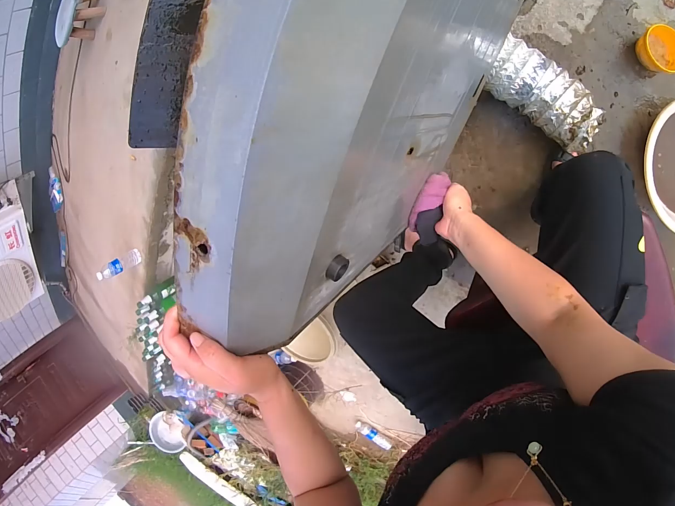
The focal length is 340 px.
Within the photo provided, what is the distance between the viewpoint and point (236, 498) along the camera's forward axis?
1995mm

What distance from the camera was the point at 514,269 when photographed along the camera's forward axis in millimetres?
365

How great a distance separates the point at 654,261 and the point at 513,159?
0.493 meters

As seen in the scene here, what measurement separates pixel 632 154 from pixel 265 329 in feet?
3.062

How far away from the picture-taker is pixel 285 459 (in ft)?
1.042

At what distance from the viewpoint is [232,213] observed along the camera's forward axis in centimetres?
17.8

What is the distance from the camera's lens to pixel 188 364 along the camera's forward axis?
254mm

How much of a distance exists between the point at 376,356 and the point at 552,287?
37.6 cm

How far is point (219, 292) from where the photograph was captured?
0.218 metres

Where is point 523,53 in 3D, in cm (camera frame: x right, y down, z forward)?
(38.5, -43.8, 54.2)

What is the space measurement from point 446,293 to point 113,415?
140.25 inches

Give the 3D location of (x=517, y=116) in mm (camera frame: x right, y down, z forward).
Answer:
(454, -358, 722)

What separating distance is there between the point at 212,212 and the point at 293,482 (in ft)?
1.062

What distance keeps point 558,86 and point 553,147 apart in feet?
0.668

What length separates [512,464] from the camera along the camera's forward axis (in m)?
0.206

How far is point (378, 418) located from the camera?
59.33 inches

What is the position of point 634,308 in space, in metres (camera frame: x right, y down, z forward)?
(0.385, 0.072, 0.305)

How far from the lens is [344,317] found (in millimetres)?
684
